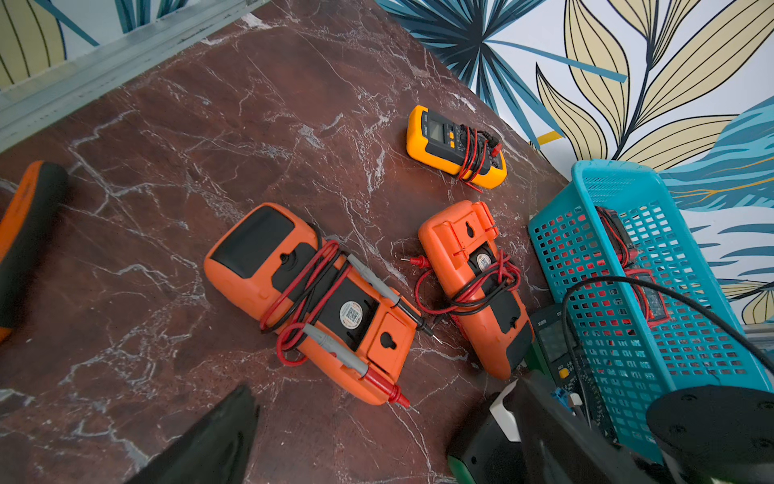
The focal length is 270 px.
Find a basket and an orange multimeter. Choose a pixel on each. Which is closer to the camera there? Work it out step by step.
Basket: at (643, 361), depth ≈ 28.7 cm
Orange multimeter: at (458, 148), depth ≈ 34.0 cm
Comparison: 28.7 < 34.0
Answer: basket
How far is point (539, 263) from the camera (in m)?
0.405
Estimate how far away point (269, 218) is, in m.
0.212
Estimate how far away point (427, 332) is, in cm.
24.5
